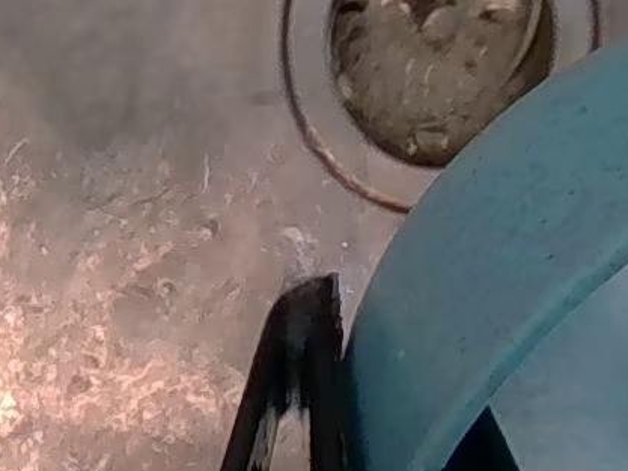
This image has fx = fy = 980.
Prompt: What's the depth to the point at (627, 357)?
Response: 0.162 m

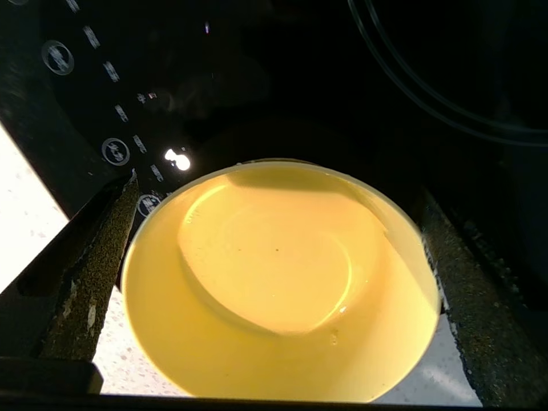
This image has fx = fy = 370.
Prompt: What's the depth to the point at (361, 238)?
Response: 0.189 m

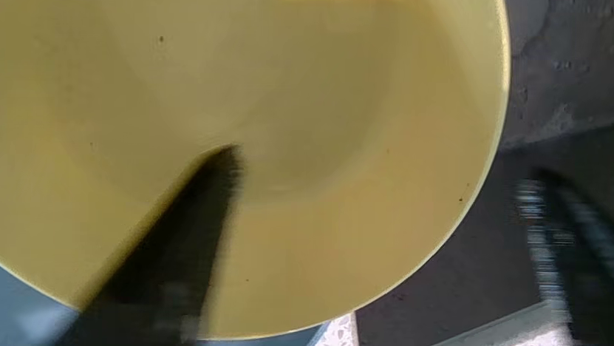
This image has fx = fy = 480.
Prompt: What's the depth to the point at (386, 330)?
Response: 0.248 m

